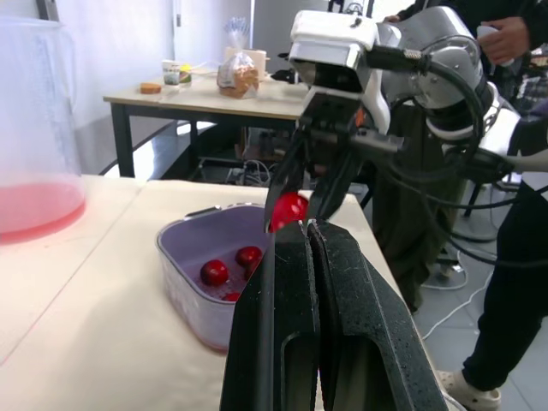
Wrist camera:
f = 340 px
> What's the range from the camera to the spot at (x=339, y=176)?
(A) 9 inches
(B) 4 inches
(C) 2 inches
(A)
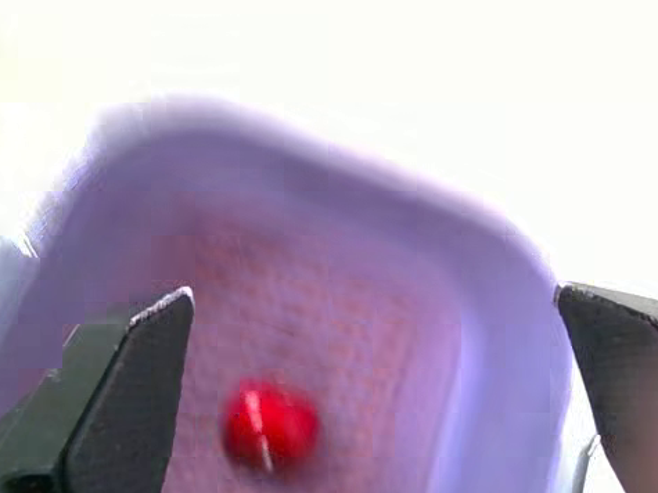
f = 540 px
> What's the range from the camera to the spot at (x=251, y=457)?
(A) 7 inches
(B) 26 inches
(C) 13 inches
(A)
